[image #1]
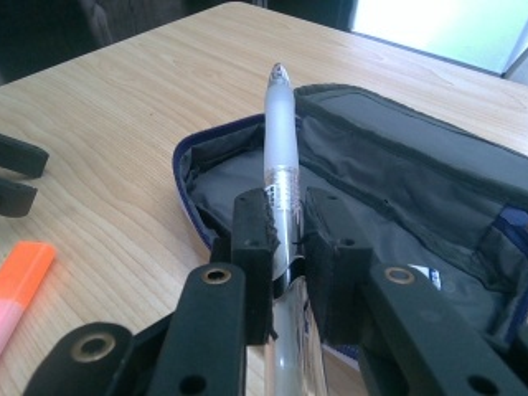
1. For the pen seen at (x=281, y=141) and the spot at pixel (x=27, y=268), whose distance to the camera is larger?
spot at pixel (x=27, y=268)
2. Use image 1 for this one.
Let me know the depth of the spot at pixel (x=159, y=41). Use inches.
19
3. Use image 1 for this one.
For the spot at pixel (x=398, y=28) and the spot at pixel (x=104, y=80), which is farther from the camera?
spot at pixel (x=398, y=28)
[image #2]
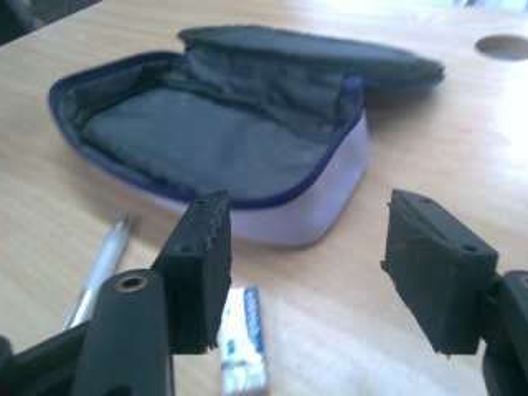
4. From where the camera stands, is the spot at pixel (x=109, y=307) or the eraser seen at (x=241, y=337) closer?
spot at pixel (x=109, y=307)
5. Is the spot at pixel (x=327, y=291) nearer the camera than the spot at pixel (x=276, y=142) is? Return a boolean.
True
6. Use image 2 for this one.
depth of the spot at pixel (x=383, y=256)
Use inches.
7
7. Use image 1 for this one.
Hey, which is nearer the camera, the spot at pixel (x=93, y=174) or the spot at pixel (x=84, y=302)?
spot at pixel (x=84, y=302)
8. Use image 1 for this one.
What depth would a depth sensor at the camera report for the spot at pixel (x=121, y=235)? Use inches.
10
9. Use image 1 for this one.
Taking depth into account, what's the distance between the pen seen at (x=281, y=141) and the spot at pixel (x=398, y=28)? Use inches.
71
